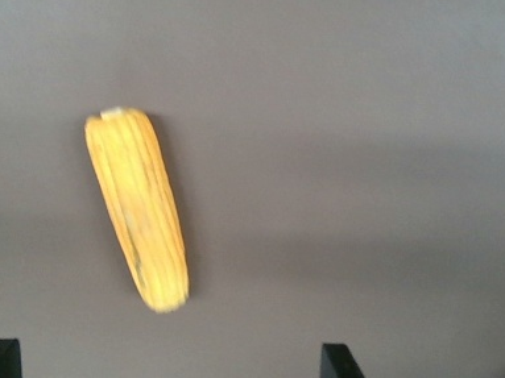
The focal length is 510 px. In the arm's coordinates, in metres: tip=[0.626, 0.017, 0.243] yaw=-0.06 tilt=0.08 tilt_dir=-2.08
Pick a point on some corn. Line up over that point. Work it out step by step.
Corn: at (121, 141)
Spot straight below the gripper: (202, 187)
Gap right in the image ≈ -0.053 m
Gap up in the image ≈ 0.043 m
Image right, in the arm's axes = (cos(yaw), sin(yaw)) = (cos(-0.06), sin(-0.06)) = (0.998, -0.060)
Image up, in the arm's axes = (-sin(yaw), cos(yaw)) = (0.060, 0.998)
Move = gap right * image right + gap up * image up = -0.053 * (0.998, -0.060) + 0.043 * (0.060, 0.998) = (-0.050, 0.046) m
Target = tip + move = (0.626, 0.017) + (-0.050, 0.046) = (0.576, 0.063) m
Distance to move = sqrt((-0.050)^2 + 0.046^2) = 0.068 m
Lined up before moving (within 0.02 m)? 0.068 >= 0.02, so no
